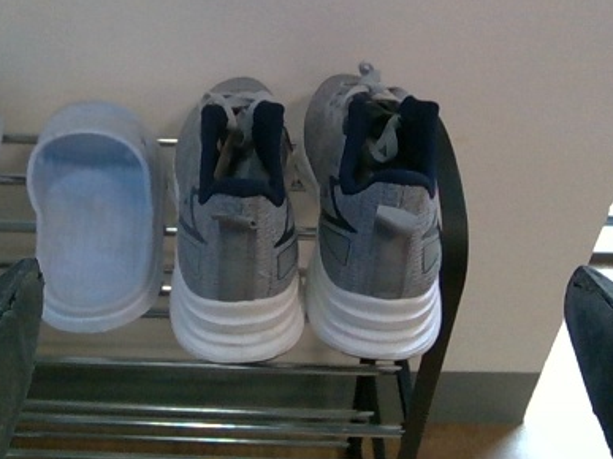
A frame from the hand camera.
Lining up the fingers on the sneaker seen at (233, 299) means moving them 2.1 cm to the left and 20.2 cm down.
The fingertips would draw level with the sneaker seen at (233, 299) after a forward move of 20.3 cm.
